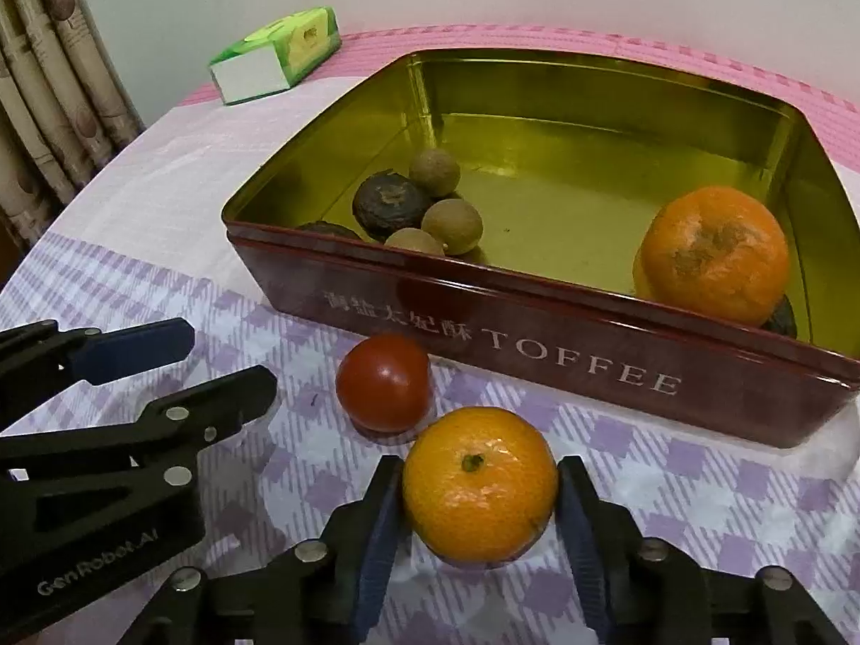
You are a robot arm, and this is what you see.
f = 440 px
Pushing the orange @ x=480, y=470 to the dark wrinkled fruit @ x=390, y=202 moves it, in depth from the camera, farther
Sliding the dark wrinkled fruit @ x=390, y=202 over to the orange @ x=480, y=470 would move it in the image in this vertical direction: down.
